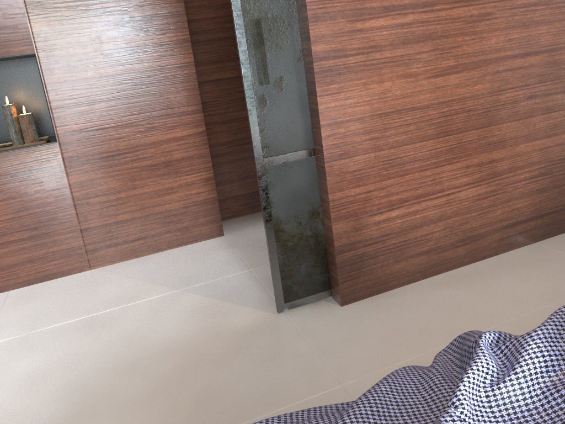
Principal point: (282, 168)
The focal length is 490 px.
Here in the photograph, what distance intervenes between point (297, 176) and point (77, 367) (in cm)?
120

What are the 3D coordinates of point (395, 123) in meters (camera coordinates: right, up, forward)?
(0.49, 0.19, 2.11)

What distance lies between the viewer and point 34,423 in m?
1.70

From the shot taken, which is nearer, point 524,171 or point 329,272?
point 329,272

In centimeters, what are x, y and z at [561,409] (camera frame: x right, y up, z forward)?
(46, -39, 80)

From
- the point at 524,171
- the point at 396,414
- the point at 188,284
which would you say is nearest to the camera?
the point at 396,414

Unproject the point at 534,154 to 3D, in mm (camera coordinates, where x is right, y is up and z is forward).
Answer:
(1252, 68, 2422)

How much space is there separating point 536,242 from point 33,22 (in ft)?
9.55

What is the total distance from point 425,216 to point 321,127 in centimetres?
69

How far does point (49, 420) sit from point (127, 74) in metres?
1.83

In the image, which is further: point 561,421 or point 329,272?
point 329,272

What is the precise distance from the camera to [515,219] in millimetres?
2454

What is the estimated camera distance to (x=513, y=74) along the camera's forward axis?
2.29m

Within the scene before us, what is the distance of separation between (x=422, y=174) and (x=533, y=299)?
27.0 inches

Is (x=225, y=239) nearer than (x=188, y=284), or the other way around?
(x=188, y=284)

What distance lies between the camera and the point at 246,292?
2.42m

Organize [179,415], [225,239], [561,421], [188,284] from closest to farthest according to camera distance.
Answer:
[561,421]
[179,415]
[188,284]
[225,239]

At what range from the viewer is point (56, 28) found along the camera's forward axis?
8.76ft

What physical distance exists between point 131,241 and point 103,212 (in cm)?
25

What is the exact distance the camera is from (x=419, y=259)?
2.29 meters

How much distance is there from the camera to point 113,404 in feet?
5.72

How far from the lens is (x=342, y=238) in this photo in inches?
83.3

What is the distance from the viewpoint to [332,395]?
5.39 feet
